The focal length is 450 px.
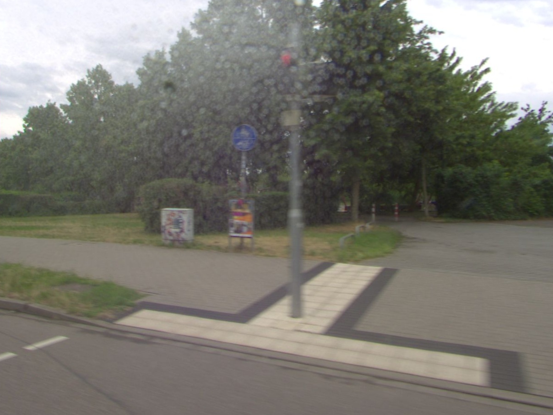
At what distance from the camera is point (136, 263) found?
9.27m

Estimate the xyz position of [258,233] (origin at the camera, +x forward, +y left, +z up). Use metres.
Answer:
(16.75, 0.69, -0.93)

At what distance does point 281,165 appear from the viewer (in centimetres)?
2041

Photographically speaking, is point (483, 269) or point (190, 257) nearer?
point (483, 269)

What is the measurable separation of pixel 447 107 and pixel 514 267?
14.3 m

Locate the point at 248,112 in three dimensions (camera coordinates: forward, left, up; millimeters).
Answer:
(22034, 1427, 4473)

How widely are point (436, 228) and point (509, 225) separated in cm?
418

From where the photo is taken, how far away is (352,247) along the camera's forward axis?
1148 centimetres

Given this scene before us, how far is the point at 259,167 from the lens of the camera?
21284 millimetres

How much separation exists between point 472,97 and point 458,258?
2057cm

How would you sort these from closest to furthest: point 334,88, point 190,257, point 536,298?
point 334,88 → point 536,298 → point 190,257

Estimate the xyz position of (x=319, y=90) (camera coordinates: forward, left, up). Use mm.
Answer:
(5326, -489, 1311)

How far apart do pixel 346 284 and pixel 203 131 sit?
14808 millimetres

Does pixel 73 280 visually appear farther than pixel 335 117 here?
No

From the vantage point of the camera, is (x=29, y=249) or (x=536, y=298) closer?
(x=536, y=298)

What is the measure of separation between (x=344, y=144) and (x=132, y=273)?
39.0ft

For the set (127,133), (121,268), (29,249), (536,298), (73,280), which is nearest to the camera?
(536,298)

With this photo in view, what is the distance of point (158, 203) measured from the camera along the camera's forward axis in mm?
15423

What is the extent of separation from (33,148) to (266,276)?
58.9 m

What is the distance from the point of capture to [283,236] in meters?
15.5

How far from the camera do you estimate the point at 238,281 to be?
7.63 meters

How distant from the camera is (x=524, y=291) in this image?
22.6 ft

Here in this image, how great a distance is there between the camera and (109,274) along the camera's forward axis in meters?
7.89
